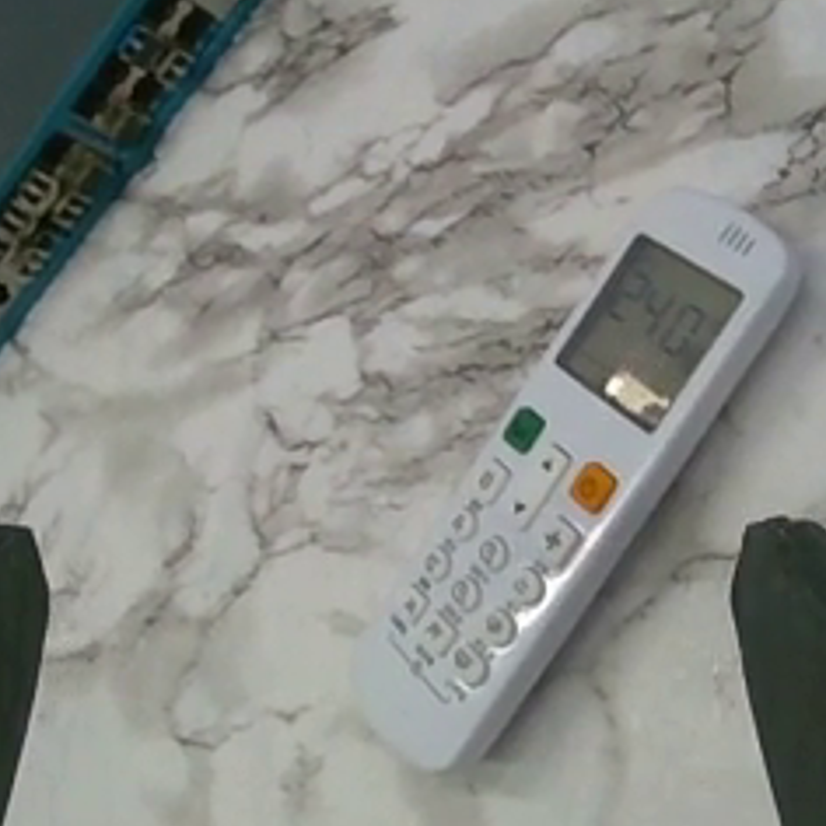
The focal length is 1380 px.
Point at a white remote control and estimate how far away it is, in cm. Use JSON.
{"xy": [631, 383], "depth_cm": 30.4}
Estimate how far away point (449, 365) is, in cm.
37.5
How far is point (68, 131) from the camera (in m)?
0.50
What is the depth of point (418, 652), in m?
0.32
